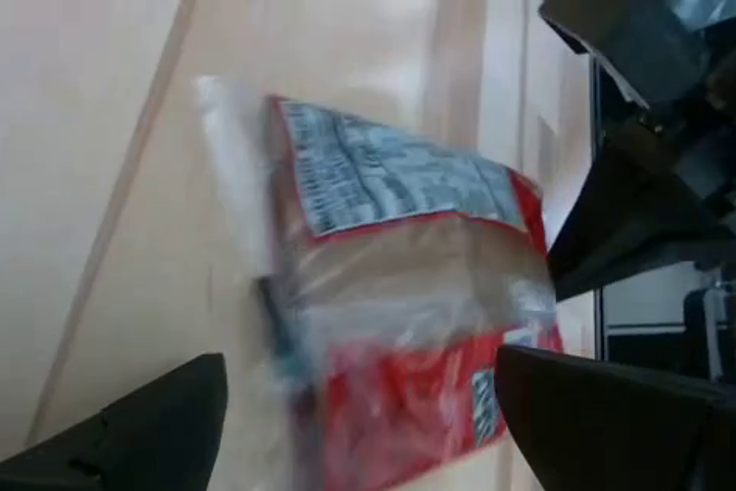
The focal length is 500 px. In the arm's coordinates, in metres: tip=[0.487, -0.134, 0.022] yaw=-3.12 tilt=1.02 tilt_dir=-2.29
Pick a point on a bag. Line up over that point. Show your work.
Bag: at (415, 325)
Where the gripper would land: (327, 376)
Error right in the picture: about 0.024 m
Error up in the picture: about 0.015 m
Picture right, in the arm's axes = (cos(yaw), sin(yaw)) = (cos(-3.12), sin(-3.12)) = (-1.000, -0.022)
Picture up, in the arm's axes = (-sin(yaw), cos(yaw)) = (0.022, -1.000)
Move = error right * picture right + error up * picture up = 0.024 * (-1.000, -0.022) + 0.015 * (0.022, -1.000) = (-0.024, -0.016) m
Target = tip + move = (0.487, -0.134) + (-0.024, -0.016) = (0.463, -0.150) m
Distance to move = sqrt((-0.024)^2 + (-0.016)^2) = 0.029 m
Lined up already (within 0.02 m)? 0.029 >= 0.02, so no
